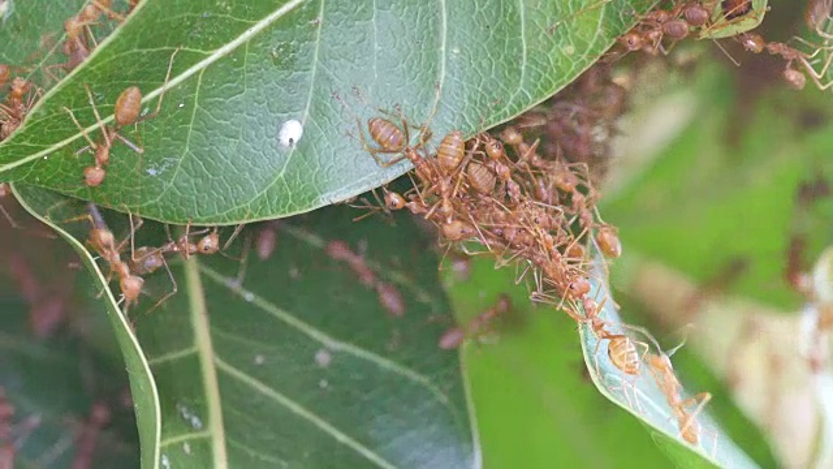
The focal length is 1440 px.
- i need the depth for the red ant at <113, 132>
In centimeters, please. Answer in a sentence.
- The red ant at <113, 132> has a depth from the camera of 9.5 centimetres.
